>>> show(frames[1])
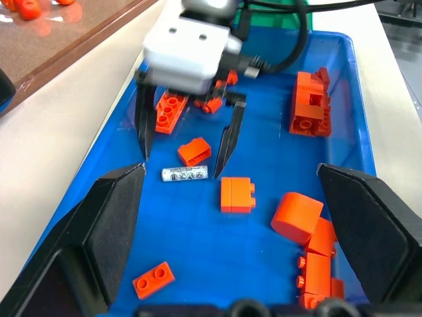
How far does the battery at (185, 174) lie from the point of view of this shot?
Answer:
9.5 in
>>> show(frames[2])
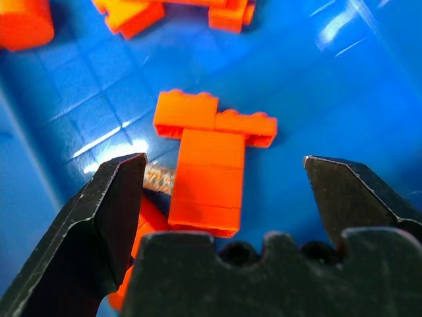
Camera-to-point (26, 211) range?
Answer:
5.0 in
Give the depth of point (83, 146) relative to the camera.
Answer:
5.2 in
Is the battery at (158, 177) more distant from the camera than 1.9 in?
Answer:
yep
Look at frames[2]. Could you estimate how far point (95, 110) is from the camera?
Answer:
5.3 in
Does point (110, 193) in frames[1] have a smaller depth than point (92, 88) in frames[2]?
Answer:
yep
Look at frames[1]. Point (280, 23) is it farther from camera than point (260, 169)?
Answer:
yep
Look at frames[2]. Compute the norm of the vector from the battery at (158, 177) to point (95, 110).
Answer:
2.0 in
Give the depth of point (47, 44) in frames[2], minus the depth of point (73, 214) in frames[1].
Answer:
2.9 in
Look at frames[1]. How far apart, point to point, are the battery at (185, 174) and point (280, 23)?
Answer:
8.6 in
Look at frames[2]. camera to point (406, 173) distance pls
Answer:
4.9 in
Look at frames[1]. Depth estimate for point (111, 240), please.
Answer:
2.8 in
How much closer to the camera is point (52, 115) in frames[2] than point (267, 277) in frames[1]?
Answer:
2.6 in
